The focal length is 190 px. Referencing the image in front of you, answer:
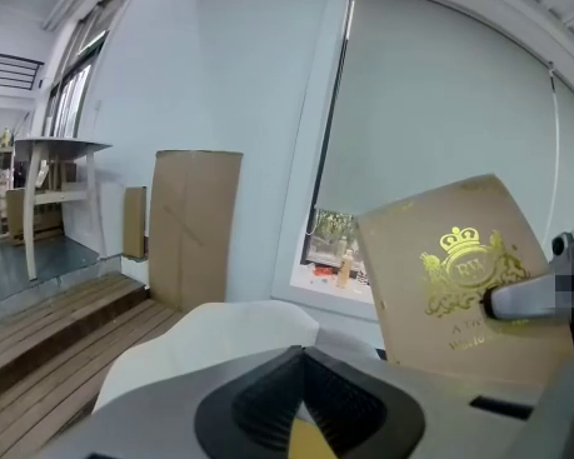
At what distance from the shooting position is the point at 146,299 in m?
1.041

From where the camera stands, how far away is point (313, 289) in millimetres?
920

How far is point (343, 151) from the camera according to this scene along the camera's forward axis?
100.9 centimetres

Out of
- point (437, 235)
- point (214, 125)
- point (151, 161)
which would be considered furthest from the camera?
point (151, 161)

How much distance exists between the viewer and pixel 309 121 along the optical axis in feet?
2.741

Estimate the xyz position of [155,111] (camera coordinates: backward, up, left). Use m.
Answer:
(-1.055, 0.802, 0.871)

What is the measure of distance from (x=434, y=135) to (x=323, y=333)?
1193mm

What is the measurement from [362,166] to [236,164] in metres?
0.663

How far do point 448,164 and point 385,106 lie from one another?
485 mm

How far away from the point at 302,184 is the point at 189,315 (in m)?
0.695

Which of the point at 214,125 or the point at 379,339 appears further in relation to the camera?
the point at 214,125

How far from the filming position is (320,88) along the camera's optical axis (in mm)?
808

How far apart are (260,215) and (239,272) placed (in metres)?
0.333

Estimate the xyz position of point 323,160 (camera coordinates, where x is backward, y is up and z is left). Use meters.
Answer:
(-1.043, 0.394, -0.200)

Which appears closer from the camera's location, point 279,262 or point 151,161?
point 279,262

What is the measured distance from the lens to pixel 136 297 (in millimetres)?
958

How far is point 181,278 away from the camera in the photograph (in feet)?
3.503

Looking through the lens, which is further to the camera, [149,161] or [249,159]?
[149,161]

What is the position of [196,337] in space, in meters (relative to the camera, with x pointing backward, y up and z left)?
(-0.457, -0.296, 0.263)

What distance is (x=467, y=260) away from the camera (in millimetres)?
117

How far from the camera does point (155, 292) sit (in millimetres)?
1136

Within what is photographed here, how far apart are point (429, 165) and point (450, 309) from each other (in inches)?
43.61

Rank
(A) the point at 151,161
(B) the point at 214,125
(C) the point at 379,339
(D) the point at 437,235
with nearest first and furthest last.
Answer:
(D) the point at 437,235, (C) the point at 379,339, (B) the point at 214,125, (A) the point at 151,161
